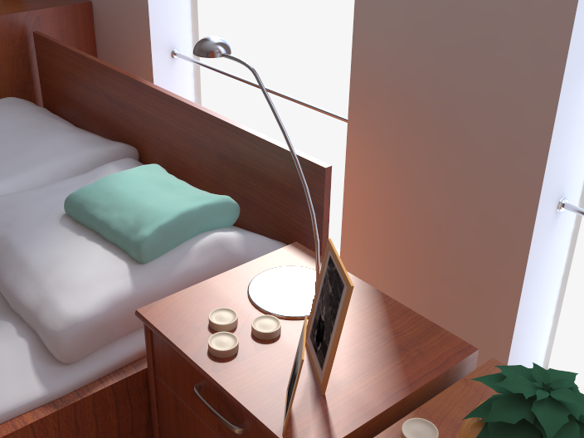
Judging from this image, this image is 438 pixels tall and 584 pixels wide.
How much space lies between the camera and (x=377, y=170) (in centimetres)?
174

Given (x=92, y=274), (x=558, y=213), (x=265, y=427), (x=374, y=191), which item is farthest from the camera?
(x=374, y=191)

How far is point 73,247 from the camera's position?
1514 millimetres

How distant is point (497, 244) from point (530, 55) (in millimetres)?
397

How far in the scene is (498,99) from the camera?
1.43 m

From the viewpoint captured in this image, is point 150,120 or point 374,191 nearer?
point 374,191

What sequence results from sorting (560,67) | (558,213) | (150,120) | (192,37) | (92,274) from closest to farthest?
(560,67)
(92,274)
(558,213)
(150,120)
(192,37)

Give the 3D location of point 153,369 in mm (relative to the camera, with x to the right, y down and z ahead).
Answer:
(-253, 274, 1330)

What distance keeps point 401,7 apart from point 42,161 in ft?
3.31

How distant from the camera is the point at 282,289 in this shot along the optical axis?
1.33 meters

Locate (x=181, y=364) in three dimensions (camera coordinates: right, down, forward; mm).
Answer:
(-187, 245, 1235)

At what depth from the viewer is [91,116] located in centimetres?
226

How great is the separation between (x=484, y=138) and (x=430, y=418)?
64cm

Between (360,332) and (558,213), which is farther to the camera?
(558,213)

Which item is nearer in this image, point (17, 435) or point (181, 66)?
point (17, 435)

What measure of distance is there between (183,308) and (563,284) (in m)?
0.87

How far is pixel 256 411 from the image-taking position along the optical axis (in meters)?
1.06

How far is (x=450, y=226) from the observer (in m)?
1.63

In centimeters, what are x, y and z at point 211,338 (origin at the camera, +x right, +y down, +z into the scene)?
(-13, 19, 119)

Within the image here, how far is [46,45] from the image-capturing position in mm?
2362

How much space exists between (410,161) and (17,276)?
2.87 feet

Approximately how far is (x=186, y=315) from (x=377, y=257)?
0.70m

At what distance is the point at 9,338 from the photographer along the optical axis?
1354mm
